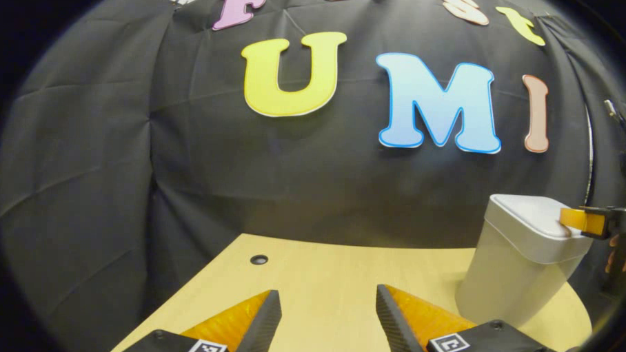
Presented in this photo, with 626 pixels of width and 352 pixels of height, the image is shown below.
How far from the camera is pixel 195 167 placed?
77.3 centimetres

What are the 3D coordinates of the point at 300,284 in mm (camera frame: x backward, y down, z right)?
(-539, 336, -37)

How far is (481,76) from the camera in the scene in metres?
0.496

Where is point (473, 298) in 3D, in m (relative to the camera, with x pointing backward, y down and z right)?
(-0.316, 0.299, 0.356)

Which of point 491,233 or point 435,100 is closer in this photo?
point 491,233

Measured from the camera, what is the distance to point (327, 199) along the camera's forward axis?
0.704 meters

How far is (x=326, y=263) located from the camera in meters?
0.639

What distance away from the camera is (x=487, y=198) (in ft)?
1.819

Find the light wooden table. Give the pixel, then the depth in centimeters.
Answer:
(329, 271), 59.8 centimeters

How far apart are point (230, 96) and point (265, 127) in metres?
0.191

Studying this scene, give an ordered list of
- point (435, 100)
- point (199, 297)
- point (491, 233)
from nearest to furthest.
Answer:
point (491, 233) < point (199, 297) < point (435, 100)

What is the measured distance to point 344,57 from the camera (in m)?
0.602

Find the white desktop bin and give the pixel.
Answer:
(519, 271)

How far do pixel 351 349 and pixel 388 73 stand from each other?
0.817 m

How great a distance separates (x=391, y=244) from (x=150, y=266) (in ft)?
3.558

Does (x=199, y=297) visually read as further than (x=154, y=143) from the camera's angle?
No

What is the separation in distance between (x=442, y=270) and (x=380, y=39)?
0.870 m

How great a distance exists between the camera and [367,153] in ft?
2.142

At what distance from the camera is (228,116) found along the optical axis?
0.707 m
